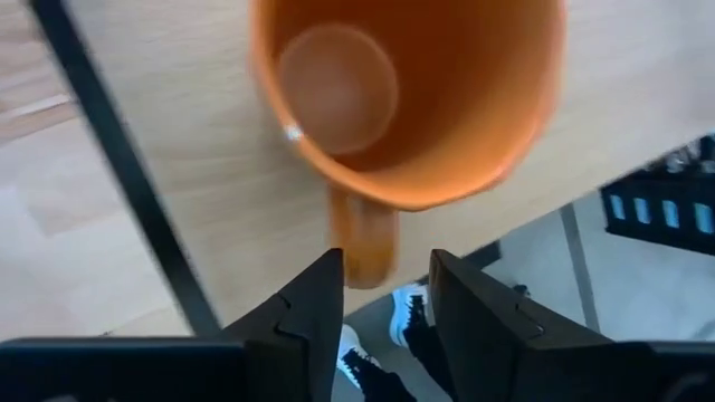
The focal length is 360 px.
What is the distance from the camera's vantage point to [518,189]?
23.9 cm

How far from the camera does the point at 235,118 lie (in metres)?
0.181

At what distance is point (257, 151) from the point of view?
186 mm

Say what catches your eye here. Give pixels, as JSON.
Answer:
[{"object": "handle", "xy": [360, 268]}]

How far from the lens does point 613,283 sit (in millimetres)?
1749

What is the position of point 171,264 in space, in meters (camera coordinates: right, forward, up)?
(-0.095, 0.182, -0.031)

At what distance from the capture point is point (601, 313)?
5.751 feet

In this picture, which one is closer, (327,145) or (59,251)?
(327,145)

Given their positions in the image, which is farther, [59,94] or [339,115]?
[59,94]

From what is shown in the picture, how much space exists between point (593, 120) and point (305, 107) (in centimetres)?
20.0

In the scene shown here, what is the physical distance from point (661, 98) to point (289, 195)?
280 millimetres

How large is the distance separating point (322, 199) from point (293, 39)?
8.4 centimetres

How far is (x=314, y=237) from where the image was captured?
20.2 cm

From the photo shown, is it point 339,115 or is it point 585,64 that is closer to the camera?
point 339,115

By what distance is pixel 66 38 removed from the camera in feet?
0.510

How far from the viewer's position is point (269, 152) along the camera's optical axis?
0.188 metres

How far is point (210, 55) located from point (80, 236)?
0.218 metres

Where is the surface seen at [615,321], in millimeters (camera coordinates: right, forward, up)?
(1275, 1788, -587)
